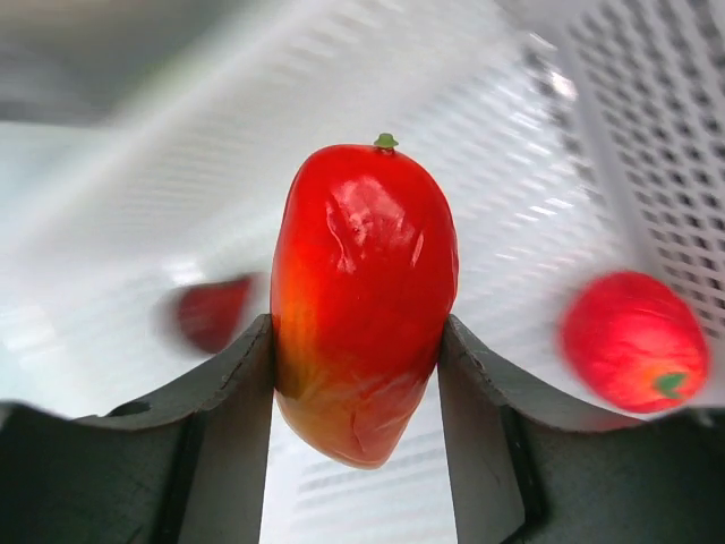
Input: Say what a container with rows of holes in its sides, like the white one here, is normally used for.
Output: It is normally used for holding or carrying things while letting air or water pass through.
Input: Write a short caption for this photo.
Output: Gripper holding a wrinkled red tomato
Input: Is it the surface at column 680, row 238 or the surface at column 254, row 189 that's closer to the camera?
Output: That would be the surface at column 680, row 238.
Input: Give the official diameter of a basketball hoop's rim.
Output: 18 inches (about 46 cm)
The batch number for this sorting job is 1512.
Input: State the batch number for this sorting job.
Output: 1512
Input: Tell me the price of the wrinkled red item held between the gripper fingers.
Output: Can't tell from the photo.
